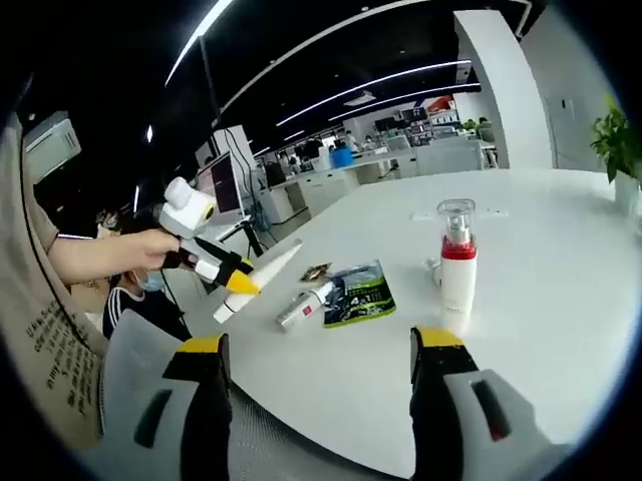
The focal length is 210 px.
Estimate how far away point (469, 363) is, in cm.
6.1
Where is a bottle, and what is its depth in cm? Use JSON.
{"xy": [457, 243], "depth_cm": 16.7}
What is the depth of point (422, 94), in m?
4.10
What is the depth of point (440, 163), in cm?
102.6
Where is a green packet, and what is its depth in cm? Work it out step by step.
Location: (359, 296)
Edges: (324, 304), (387, 285)
Apparent size = √((387 - 324)² + (304 - 285)²) = 66 px
True size ≈ 11.5 cm
Distance = focal length · true size / apparent size = 210 · 11.5 / 66 = 36.6 cm
